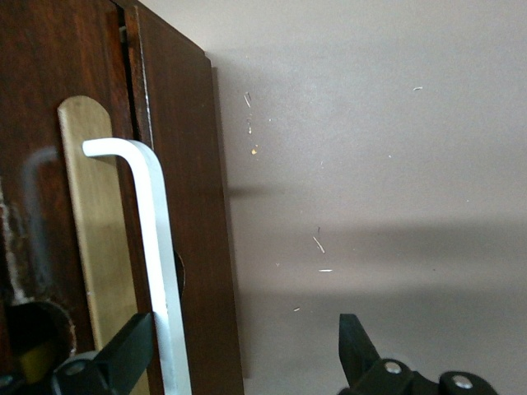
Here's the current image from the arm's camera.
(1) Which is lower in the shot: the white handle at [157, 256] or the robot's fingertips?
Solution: The robot's fingertips.
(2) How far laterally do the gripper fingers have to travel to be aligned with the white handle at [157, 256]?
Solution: Left by 3.7cm.
